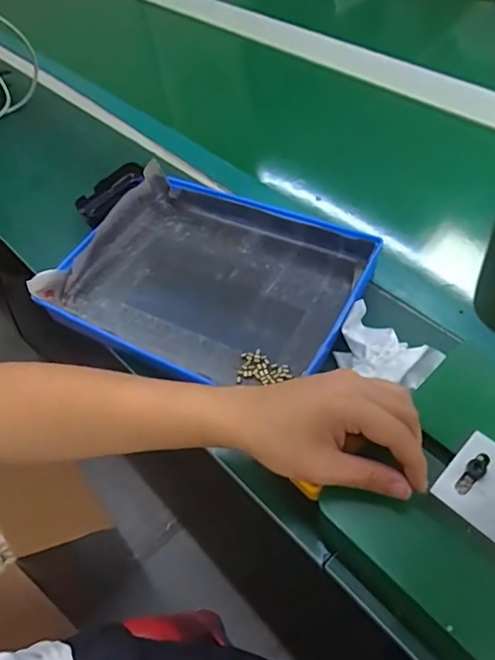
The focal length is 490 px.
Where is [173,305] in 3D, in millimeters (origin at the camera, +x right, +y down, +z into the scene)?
(-83, -28, 550)

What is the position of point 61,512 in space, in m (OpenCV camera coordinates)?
(-0.431, 0.421, 1.125)

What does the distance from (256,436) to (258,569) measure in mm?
908

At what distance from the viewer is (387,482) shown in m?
0.32

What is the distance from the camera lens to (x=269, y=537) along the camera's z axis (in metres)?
1.13

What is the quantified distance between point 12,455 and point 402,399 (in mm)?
292

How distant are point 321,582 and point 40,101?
1121 millimetres

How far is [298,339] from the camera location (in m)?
0.50

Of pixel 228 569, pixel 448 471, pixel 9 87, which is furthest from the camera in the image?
pixel 228 569

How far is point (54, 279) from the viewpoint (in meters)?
0.55

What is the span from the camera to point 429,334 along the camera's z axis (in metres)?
0.50

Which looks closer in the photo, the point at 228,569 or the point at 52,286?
the point at 52,286

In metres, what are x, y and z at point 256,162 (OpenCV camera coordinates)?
(0.049, -0.892, 2.596)

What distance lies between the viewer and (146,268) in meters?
0.59

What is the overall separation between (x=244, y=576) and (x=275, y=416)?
931 mm

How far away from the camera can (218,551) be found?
1.13 m

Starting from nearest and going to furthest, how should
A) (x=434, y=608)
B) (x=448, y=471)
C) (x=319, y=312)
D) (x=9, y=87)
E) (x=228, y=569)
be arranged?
(x=434, y=608) < (x=448, y=471) < (x=319, y=312) < (x=9, y=87) < (x=228, y=569)

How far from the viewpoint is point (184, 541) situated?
1.14 m

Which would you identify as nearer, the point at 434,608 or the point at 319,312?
the point at 434,608

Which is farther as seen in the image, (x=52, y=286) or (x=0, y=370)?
(x=52, y=286)

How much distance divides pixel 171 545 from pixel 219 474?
197mm

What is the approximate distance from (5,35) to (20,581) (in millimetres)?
977

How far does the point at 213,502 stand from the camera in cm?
115.7
